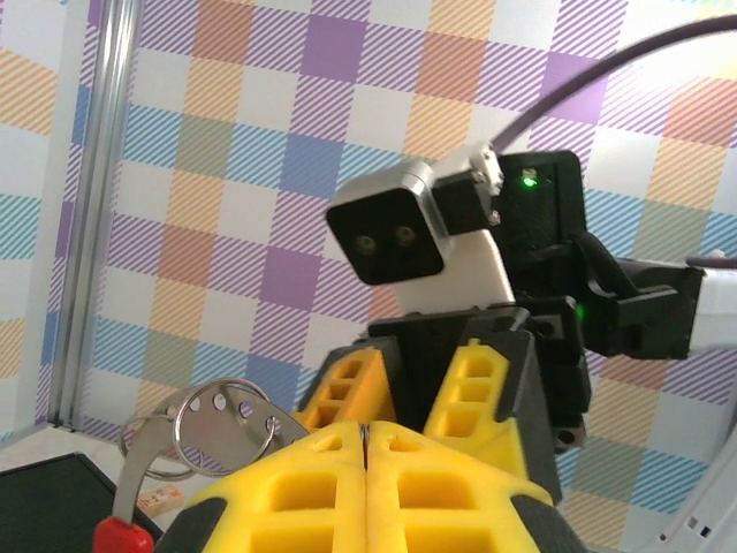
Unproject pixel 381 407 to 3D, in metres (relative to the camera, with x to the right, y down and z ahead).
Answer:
(0.008, 0.050, 0.174)

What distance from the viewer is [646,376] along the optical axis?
65.0 cm

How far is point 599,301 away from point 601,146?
0.489m

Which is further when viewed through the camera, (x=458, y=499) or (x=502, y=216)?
(x=502, y=216)

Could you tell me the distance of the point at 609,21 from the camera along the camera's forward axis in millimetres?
625

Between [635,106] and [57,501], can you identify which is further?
[635,106]

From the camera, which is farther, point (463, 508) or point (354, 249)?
point (354, 249)

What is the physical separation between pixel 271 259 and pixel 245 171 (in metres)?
0.144

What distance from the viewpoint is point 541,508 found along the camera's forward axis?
0.061m

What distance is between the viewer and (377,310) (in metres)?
0.696

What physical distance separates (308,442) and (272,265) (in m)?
0.648

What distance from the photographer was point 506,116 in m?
0.651

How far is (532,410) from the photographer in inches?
5.40

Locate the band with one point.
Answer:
(220, 430)

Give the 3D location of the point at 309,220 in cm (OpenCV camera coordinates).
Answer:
(-8.1, -8.9, 70.0)

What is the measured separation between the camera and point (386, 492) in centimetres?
6.5

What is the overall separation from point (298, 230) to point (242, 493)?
0.652m

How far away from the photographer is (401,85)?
0.664 meters
